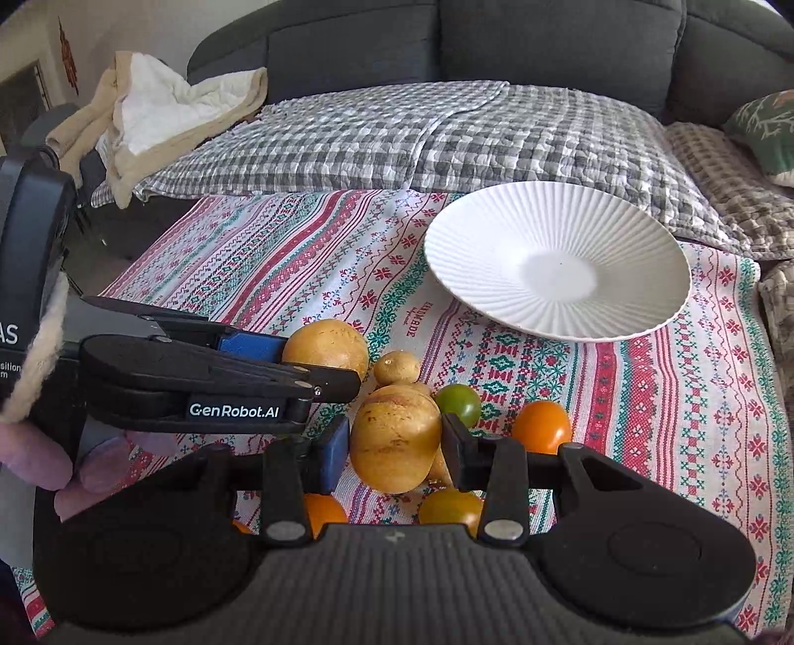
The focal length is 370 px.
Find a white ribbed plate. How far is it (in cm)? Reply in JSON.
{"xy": [550, 258], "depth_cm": 29.1}
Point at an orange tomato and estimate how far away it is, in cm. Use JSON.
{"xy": [541, 426], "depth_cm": 17.4}
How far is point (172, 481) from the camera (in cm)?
6.9
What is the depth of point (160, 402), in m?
0.093
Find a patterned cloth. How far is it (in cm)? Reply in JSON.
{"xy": [682, 404], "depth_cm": 17.4}
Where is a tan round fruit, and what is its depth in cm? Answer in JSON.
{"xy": [395, 435], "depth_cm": 12.5}
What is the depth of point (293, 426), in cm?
13.0
